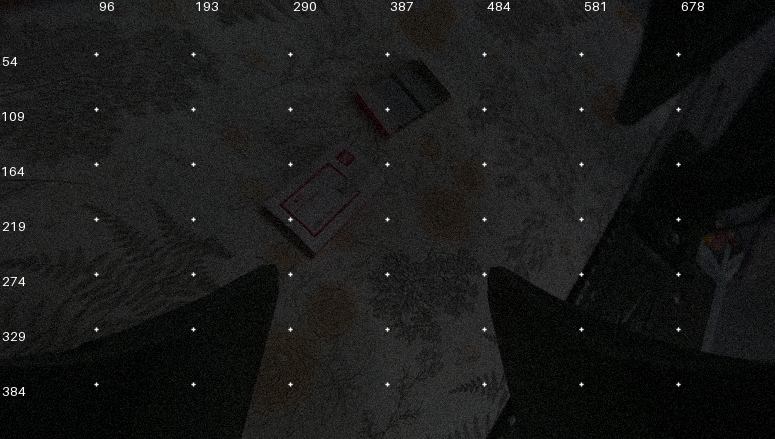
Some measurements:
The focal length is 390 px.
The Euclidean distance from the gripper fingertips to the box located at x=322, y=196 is 3.5in.
